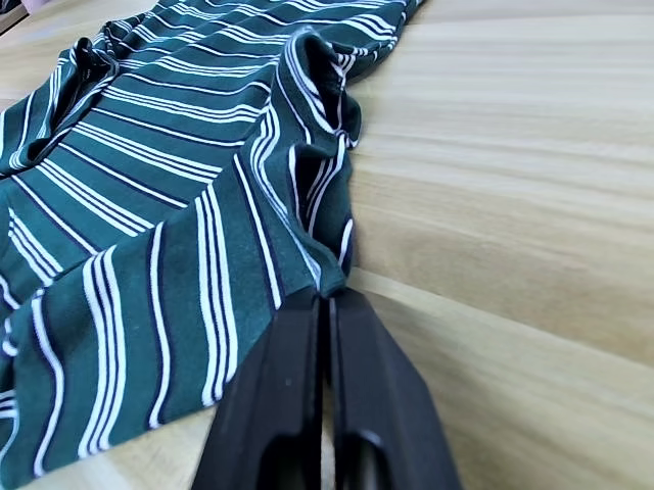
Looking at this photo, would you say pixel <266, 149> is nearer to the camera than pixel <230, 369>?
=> no
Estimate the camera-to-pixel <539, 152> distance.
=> approximately 11.7cm
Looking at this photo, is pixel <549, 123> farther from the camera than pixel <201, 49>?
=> no
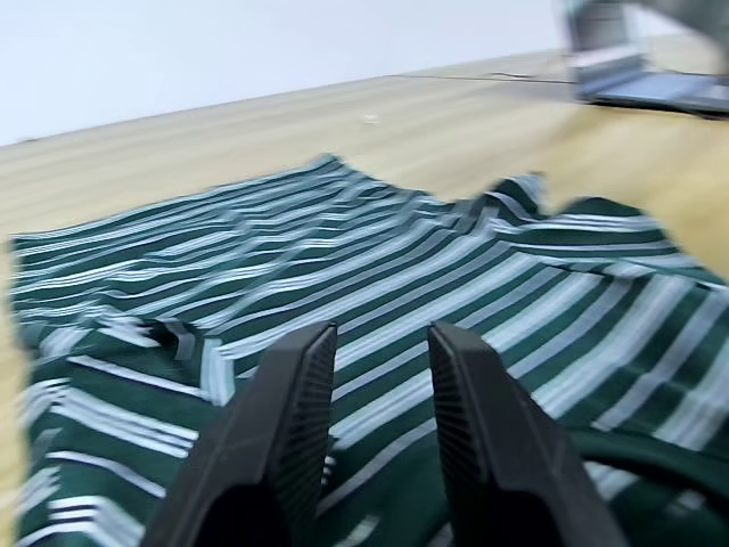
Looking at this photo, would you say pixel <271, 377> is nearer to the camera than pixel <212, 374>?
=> yes
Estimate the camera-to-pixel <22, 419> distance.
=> approximately 14.1cm
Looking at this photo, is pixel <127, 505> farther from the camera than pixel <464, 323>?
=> no
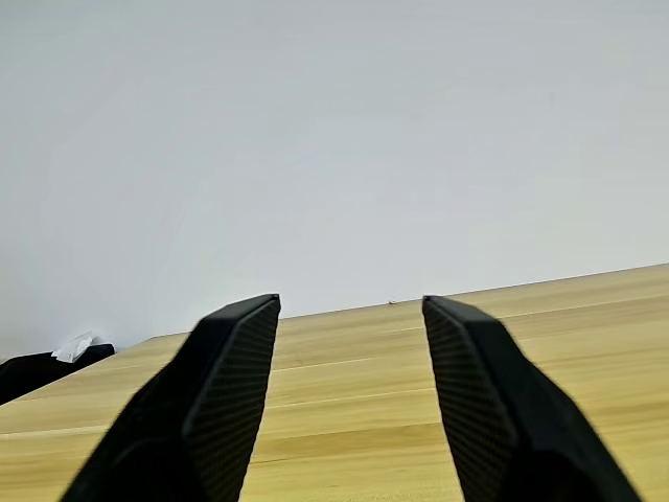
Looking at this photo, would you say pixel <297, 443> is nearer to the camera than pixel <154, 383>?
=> no
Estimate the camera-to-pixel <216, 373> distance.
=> approximately 6.2cm
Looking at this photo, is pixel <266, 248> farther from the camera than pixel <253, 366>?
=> yes
